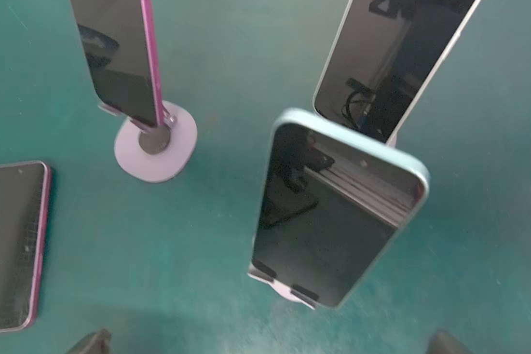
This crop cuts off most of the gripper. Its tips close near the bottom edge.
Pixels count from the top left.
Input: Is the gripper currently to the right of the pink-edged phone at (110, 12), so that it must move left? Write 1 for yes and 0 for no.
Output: 1
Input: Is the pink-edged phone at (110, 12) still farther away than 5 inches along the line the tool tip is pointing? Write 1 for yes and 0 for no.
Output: 1
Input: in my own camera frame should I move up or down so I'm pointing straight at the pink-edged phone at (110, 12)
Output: In the picture, up.
